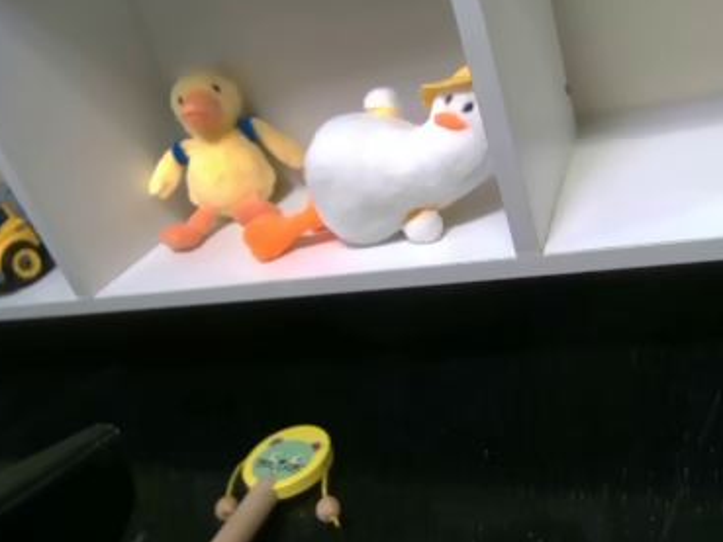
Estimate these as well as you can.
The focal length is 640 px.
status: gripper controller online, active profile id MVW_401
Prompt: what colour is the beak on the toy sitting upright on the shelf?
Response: its beak is orange.

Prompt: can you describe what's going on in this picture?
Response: two plush birds, one yellow and one white, sit in a white shelf compartment, with part of a toy vehicle visible off to the left. below the shelf, a rattle drum with a cat face on it shows up against a dark background.

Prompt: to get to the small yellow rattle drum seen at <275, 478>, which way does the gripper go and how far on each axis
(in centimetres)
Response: Left by 8.8 cm, then down by 19.2 cm, then forward by 16.3 cm

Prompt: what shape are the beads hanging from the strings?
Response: they're round, like little balls.

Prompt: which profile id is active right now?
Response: the active profile id is MVW_401.

